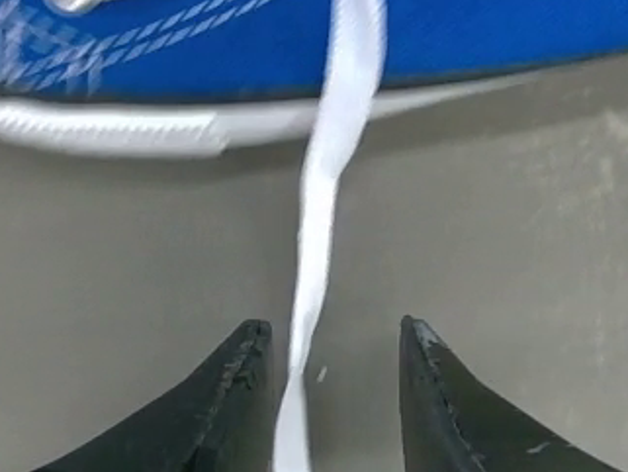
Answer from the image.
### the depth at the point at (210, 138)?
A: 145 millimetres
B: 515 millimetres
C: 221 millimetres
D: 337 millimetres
A

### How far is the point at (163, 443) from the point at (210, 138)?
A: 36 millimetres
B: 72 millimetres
B

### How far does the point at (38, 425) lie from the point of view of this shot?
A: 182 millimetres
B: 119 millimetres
A

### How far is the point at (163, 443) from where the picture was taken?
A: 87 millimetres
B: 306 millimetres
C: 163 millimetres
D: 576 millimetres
A

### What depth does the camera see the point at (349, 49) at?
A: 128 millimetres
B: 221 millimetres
A

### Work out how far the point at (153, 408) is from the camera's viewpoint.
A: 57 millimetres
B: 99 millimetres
B

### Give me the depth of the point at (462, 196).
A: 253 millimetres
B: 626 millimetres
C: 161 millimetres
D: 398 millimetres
C

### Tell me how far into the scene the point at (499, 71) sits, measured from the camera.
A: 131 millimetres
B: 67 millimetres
A

